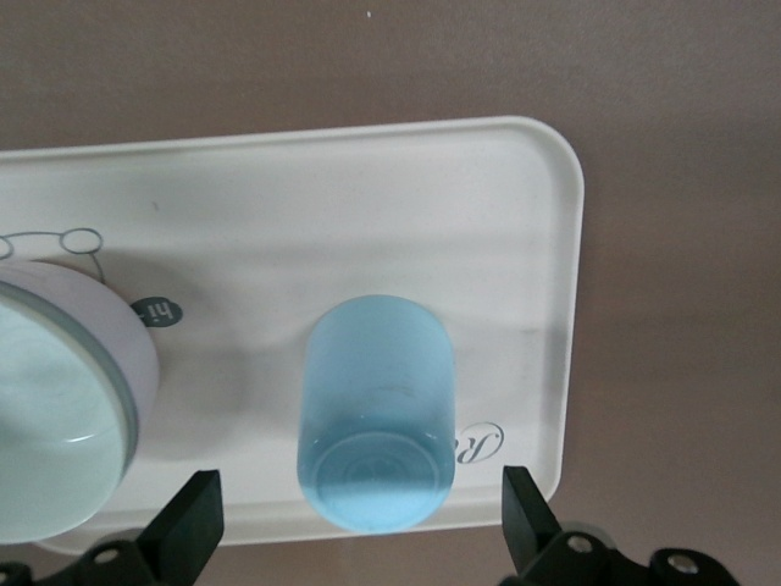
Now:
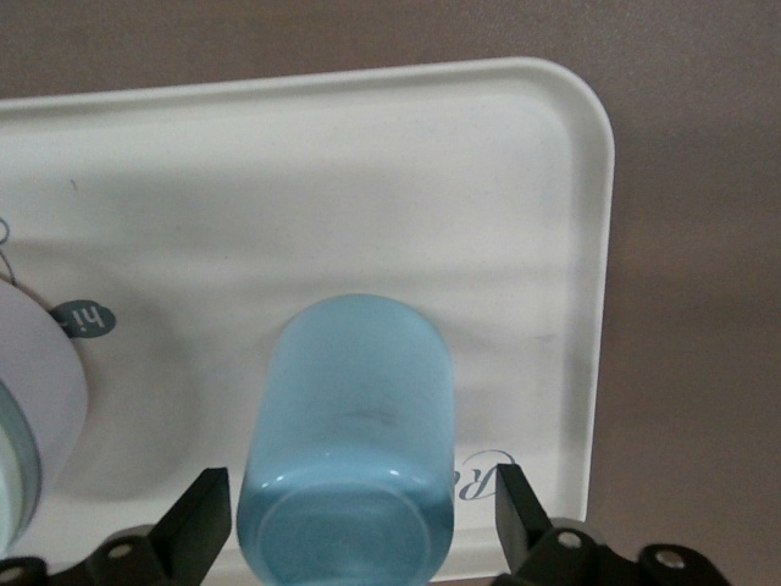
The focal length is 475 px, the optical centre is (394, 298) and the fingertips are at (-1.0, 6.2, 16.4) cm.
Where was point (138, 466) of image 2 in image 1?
[197, 432]
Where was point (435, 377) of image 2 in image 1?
[441, 361]
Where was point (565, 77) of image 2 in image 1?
[547, 132]
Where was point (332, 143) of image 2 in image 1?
[362, 178]
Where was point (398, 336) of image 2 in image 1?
[412, 329]
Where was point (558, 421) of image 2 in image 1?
[538, 398]
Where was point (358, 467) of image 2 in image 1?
[386, 426]
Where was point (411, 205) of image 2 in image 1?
[423, 225]
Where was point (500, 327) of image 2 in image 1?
[492, 320]
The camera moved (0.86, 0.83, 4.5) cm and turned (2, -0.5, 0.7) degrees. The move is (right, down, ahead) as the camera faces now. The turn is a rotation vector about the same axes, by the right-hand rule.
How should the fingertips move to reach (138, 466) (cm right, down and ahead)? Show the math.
Match in image 1: (197, 432)
Lens distortion: small
Corrected for the turn = (197, 432) rotated by (-2, 0.5, -0.7) degrees = (202, 452)
Shift in x = 202 - 138 = 64 px
Pixels from centre = 202 - 394 = -192 px
Depth = (focal length × move right - pixels from centre × move ahead) / shift = (475 × 0.86 - (-192) × 4.5) / 64 = (408.5 - (-864)) / 64 = 1272.5 / 64 = 19.9 cm
Right of the camera ≈ -10.9 cm
Down from the camera ≈ 7.1 cm
Offset = (right, down, depth) - fingertips = (-10.9, 7.1, 19.9) - (-1.0, 6.2, 16.4) = (-9.9, 0.9, 3.5) cm
Between the fingers? no
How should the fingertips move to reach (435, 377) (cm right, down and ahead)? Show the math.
Match in image 1: (441, 361)
Lens distortion: small, but there's too little parallax to triangulate reliably
Depth by eye ≈ 15.8 cm
Right of the camera = (x - centre x) × depth / focal length = (435 - 394) × 15.8 / 475 = 1.4 cm
Down from the camera = (y - centre y) × depth / focal length = (377 - 298) × 15.8 / 475 = 2.6 cm
Offset = (right, down, depth) - fingertips = (1.4, 2.6, 15.8) - (-1.0, 6.2, 16.4) = (2.4, -3.6, -0.6) cm
Between the fingers? no
